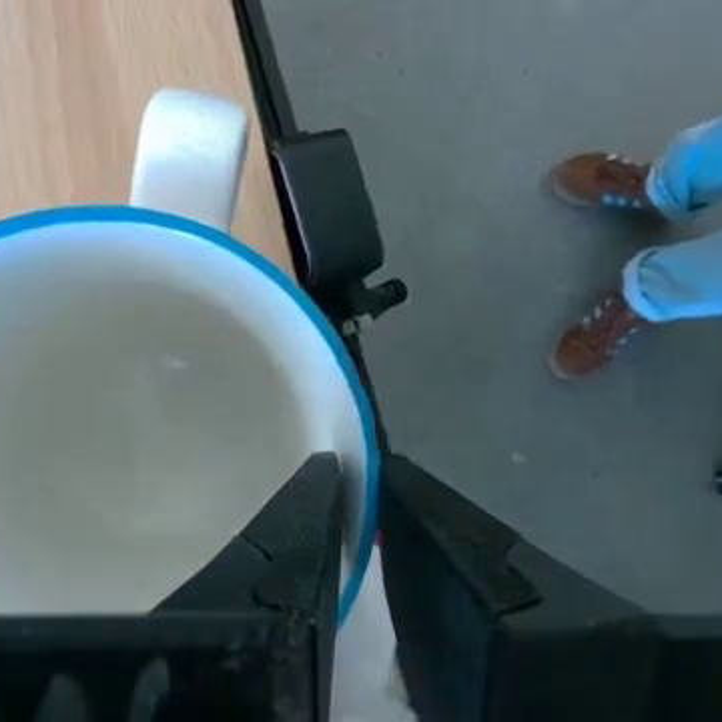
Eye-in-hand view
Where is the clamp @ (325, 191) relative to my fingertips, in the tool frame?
left by 0.003 metres, up by 0.038 metres and forward by 0.108 metres

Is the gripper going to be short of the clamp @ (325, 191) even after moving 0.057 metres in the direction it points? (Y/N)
Y

